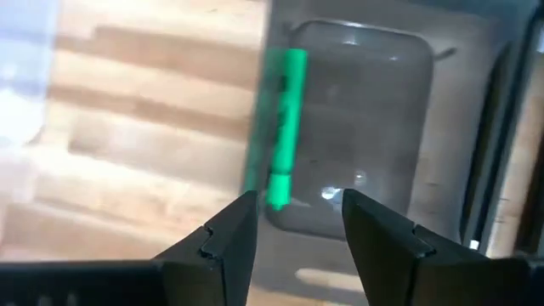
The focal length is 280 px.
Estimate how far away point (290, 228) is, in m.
0.231
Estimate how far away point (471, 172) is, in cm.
22.3
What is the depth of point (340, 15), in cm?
22.1
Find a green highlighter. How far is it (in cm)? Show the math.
Position in the image: (278, 191)
Edges: (276, 210), (297, 48)
Span in the image = sqrt((297 - 276)^2 + (210 - 48)^2) = 163 px
Actual span: about 12.7 cm
Depth = focal length * actual span / span in the image = 280 * 12.7 / 163 = 21.8 cm
